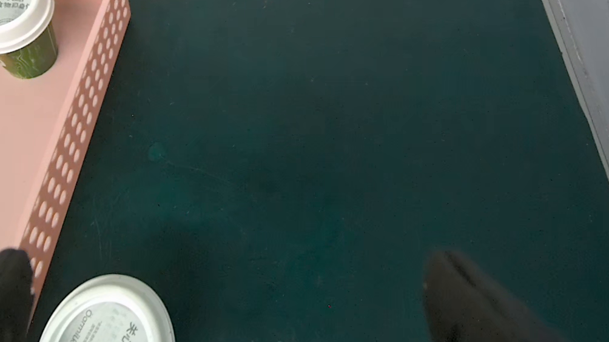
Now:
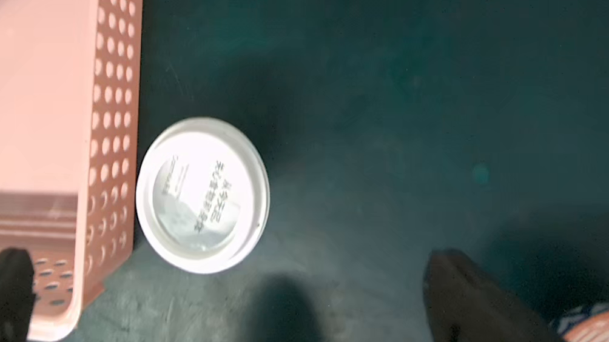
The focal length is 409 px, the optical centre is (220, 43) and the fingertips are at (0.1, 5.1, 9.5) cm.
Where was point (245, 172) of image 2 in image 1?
out of view
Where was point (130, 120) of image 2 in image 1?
[40, 271]
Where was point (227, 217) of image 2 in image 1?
out of view
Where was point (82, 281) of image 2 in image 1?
out of view
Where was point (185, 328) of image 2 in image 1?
out of view
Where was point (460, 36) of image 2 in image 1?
[357, 243]
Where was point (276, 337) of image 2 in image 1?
out of view
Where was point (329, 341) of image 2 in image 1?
out of view
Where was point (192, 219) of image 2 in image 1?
out of view
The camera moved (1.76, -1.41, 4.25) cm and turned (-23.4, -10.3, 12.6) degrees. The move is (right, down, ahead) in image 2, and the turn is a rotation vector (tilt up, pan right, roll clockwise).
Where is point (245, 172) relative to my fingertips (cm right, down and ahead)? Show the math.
In image 1: out of view, so can't triangulate
Estimated depth: about 20.8 cm
Right of the camera: about 1.3 cm
Down from the camera: about 6.1 cm
Offset = (right, down, depth) - fingertips = (1.3, 6.1, 20.8) - (0.1, 5.1, 9.5) = (1.2, 1.0, 11.3) cm
Between the fingers? no
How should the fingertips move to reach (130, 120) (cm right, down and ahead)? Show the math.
In image 1: (40, 271)
Lens distortion: small, but non-square pixels can throw off triangulation
Estimated depth: about 29.2 cm
Right of the camera: about -6.5 cm
Down from the camera: about 5.2 cm
Offset = (right, down, depth) - fingertips = (-6.5, 5.2, 29.2) - (0.1, 5.1, 9.5) = (-6.6, 0.1, 19.7) cm
Between the fingers? no
